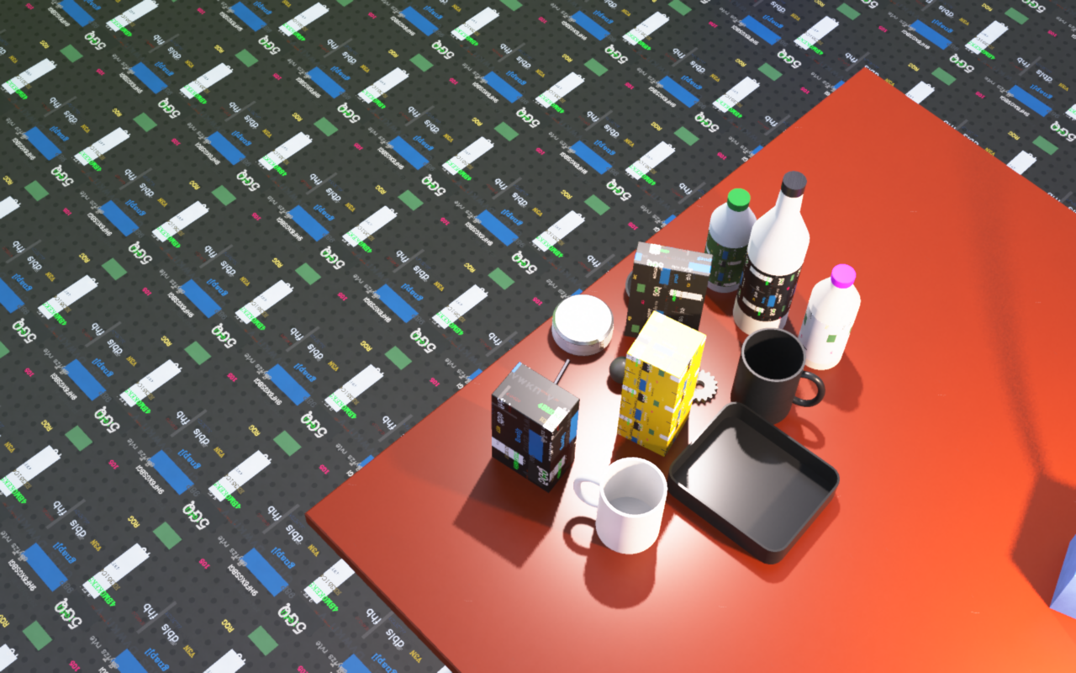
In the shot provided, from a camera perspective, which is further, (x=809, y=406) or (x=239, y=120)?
(x=239, y=120)

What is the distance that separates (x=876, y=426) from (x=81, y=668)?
143.5 cm

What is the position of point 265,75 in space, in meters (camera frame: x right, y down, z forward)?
(-0.609, -0.582, 3.331)

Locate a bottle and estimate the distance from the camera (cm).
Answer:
(729,241), 203.3 cm

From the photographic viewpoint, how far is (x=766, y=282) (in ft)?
6.512

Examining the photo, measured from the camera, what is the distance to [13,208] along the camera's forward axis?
122.54 inches

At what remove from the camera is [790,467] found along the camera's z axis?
6.490ft

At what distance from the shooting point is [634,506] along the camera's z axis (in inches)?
76.39

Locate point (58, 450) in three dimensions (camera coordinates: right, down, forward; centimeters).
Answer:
(-90.0, 21.4, 280.3)

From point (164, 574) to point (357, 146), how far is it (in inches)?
40.89

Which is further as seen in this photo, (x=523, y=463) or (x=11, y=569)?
(x=11, y=569)

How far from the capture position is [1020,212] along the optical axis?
7.301 feet

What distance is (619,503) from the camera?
1.942 m

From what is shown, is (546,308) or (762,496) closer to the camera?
(762,496)

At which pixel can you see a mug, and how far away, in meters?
(772,362), 2.028 meters

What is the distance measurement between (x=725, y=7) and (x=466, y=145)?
732 millimetres

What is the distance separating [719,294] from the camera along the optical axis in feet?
6.997

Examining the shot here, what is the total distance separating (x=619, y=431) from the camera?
1997 mm

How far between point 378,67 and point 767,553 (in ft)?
5.999
